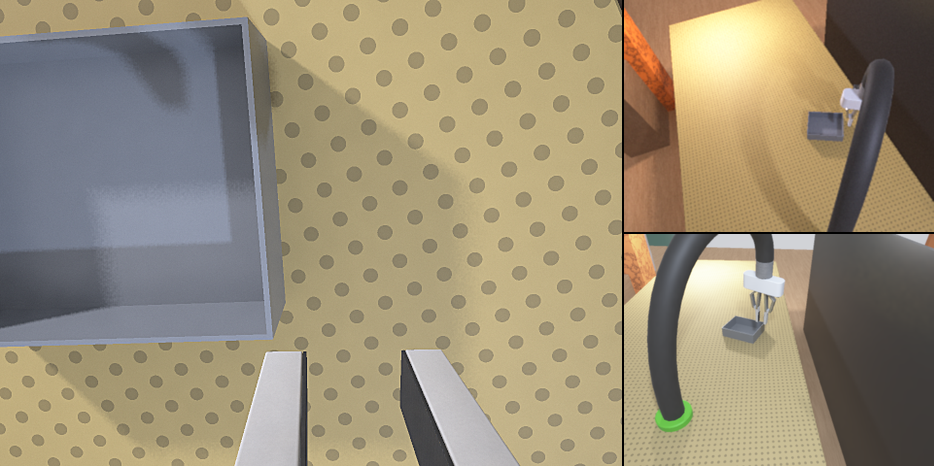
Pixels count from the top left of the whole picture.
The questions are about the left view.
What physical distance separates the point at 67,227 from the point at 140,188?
0.039 meters

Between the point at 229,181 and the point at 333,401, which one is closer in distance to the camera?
the point at 229,181

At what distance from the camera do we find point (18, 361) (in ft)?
0.754

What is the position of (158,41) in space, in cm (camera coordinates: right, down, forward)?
(-5.5, -6.9, 17.3)

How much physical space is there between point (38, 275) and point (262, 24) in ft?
0.486

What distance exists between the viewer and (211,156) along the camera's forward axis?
201 mm

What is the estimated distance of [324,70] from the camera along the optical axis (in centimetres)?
19.4

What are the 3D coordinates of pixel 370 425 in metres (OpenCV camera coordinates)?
(0.027, 0.090, 0.225)

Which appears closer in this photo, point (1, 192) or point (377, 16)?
point (377, 16)

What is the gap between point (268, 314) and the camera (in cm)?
17.5

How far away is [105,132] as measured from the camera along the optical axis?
0.202 meters

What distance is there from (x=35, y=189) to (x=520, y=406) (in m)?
0.236

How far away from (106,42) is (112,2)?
3.5cm

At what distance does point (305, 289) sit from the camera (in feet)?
0.700

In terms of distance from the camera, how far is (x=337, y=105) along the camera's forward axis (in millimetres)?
197

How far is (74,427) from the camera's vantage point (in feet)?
0.772
